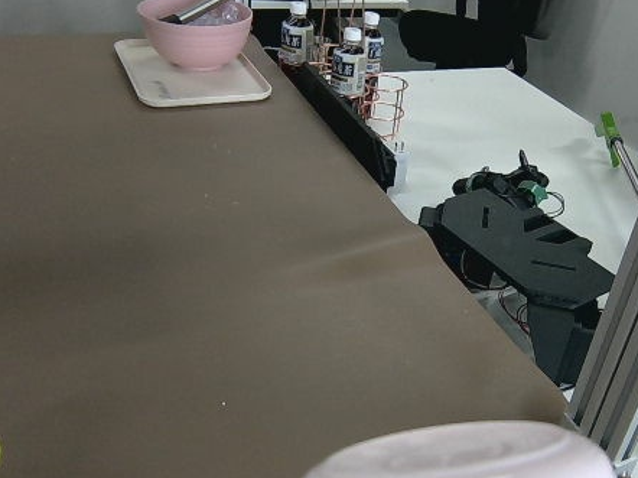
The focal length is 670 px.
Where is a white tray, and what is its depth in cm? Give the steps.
Position in the image: (163, 84)
Opposite edges: (127, 72), (259, 72)
Apparent size = 259 - 127 = 132 px
Actual size ≈ 22.4 cm
Depth = focal length * actual size / apparent size = 670 * 22.4 / 132 = 113.7 cm
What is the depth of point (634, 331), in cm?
50.7
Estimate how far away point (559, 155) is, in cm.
136.4
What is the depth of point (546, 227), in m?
0.87
